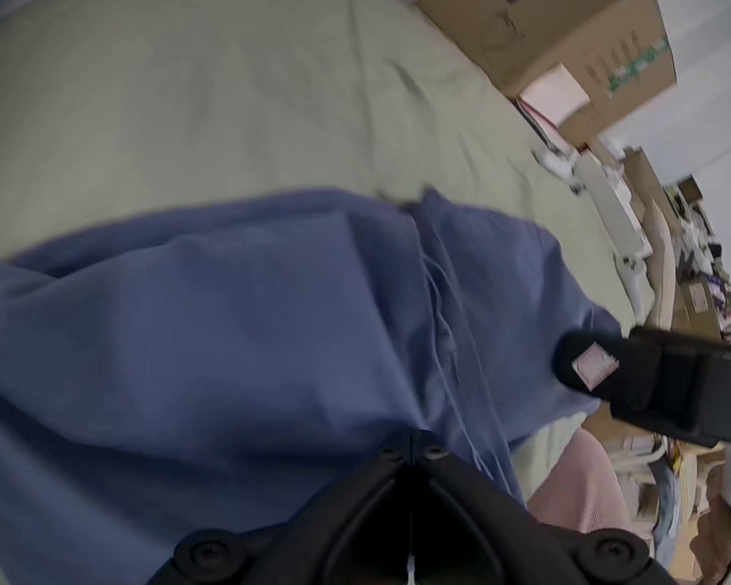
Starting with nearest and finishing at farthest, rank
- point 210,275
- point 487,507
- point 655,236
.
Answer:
point 487,507 → point 210,275 → point 655,236

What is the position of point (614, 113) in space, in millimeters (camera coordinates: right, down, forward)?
(737, -590, 575)

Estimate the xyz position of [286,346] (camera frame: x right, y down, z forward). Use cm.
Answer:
(-3.2, 2.1, 11.3)

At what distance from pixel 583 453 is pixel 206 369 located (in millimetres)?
271

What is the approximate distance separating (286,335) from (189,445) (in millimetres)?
58

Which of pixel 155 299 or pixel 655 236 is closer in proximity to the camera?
pixel 155 299

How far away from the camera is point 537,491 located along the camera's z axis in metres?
0.153

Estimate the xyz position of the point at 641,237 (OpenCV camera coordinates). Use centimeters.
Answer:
(59.5, -13.8, 44.4)

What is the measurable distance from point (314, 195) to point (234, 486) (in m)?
0.139

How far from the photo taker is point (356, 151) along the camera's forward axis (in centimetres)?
18.6

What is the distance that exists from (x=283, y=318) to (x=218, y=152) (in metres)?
0.102

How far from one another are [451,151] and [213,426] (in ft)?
0.893

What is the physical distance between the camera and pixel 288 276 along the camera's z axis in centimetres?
12.3

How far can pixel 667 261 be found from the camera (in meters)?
0.536

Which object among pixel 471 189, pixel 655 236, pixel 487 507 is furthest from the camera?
pixel 655 236

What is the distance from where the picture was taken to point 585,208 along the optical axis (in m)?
0.448

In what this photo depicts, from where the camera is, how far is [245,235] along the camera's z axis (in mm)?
125

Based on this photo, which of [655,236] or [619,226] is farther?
[655,236]

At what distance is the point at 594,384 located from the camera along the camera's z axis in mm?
107

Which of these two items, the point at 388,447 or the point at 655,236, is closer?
the point at 388,447

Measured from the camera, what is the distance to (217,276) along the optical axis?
0.367ft

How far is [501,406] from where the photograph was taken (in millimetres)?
143

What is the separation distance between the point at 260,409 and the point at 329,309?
0.049 metres
